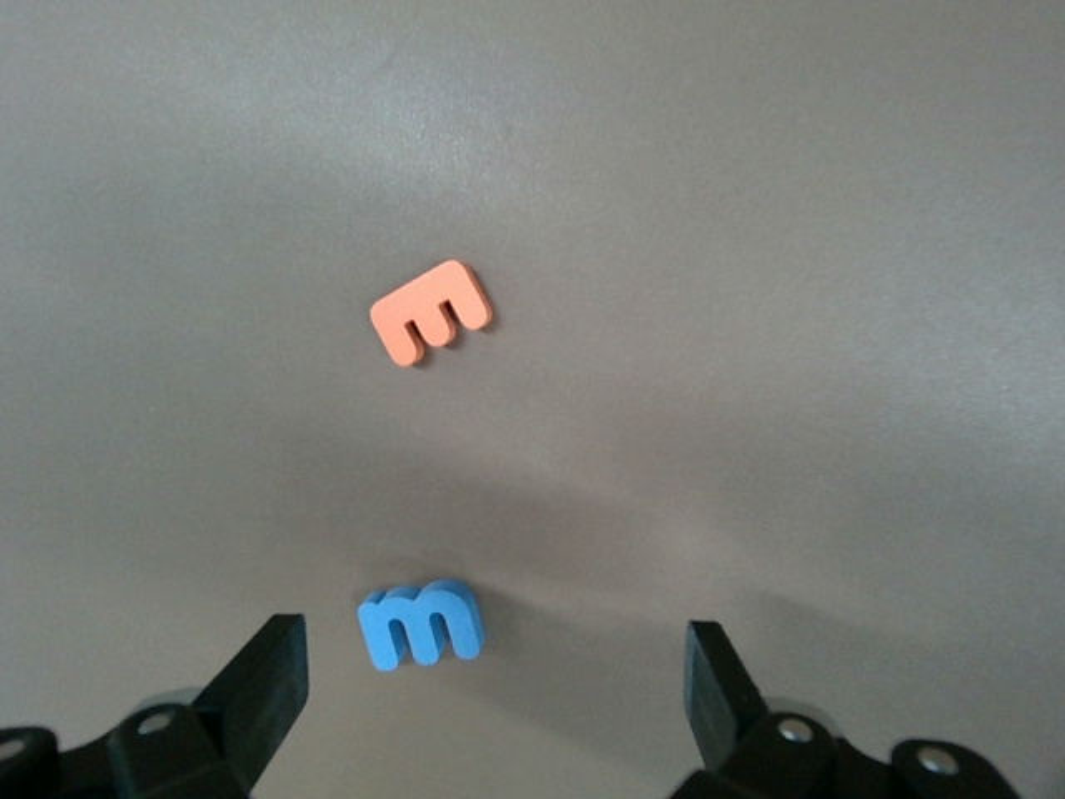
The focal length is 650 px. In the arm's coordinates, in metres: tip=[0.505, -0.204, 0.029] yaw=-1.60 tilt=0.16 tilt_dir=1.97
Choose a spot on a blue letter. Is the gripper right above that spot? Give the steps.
Blue letter: at (401, 616)
Going straight down, the gripper lands at: (521, 588)
Gap right in the picture ≈ -0.038 m
Gap up in the picture ≈ -0.008 m
Picture right, in the arm's axes = (cos(yaw), sin(yaw)) = (cos(-1.60), sin(-1.60)) = (-0.029, -1.000)
Picture up, in the arm's axes = (-sin(yaw), cos(yaw)) = (1.000, -0.029)
Move = gap right × picture right + gap up × picture up = -0.038 × (-0.029, -1.000) + (-0.008) × (1.000, -0.029) = (-0.007, 0.038) m
Target = tip + move = (0.505, -0.204) + (-0.007, 0.038) = (0.498, -0.166) m
Distance to move = √((-0.007)² + 0.038²) = 0.039 m
Lined up (within 0.02 m)? 0.039 ≥ 0.02, so no
